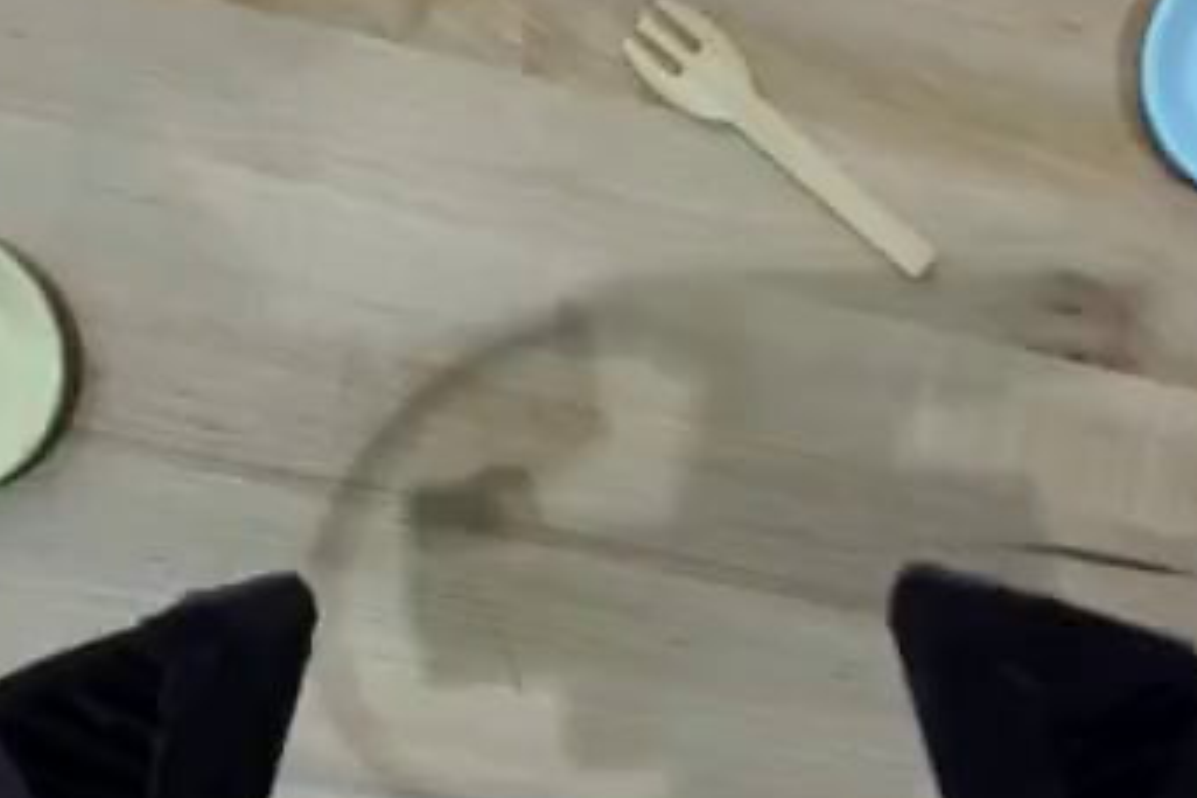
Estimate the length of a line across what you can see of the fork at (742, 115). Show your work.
True span: about 9.6 cm
Opposite edges: (642, 15), (869, 243)
Span in pixels = sqrt((869 - 642)^2 + (243 - 15)^2) = 322 px
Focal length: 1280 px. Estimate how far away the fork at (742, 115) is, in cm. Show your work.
Distance from the camera = focal length * true span / span in pixels = 1280 * 9.6 / 322 = 38.2 cm
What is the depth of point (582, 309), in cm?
39.0
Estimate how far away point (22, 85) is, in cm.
37.5
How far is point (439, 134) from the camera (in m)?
0.383
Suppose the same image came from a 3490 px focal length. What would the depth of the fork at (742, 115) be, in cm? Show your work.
Distance from the camera = focal length * true span / span in pixels = 3490 * 9.6 / 322 = 104.0 cm
